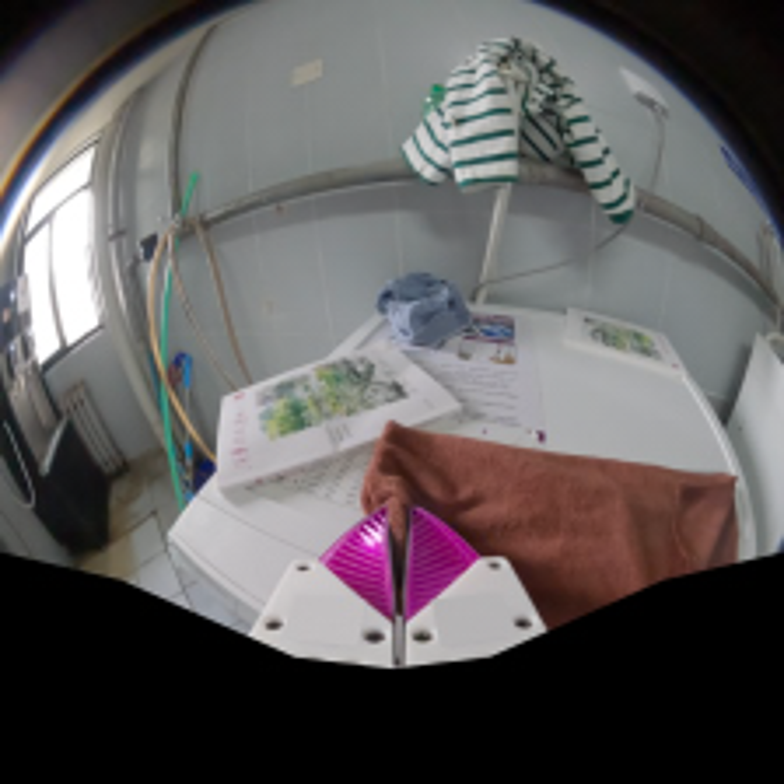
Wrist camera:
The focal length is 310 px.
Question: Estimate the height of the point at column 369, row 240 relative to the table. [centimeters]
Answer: 12.4 cm

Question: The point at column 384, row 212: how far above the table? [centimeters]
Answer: 18.4 cm

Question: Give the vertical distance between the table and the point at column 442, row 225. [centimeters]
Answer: 15.5 cm

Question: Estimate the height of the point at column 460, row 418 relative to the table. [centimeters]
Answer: 0.0 cm

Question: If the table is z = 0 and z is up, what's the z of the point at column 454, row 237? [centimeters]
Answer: 12.9 cm

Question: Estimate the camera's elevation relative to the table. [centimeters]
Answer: 19.0 cm

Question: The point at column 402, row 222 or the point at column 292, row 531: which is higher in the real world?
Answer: The point at column 402, row 222

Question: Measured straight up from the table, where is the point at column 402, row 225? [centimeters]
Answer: 15.5 cm

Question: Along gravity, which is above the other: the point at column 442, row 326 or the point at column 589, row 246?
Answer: The point at column 589, row 246

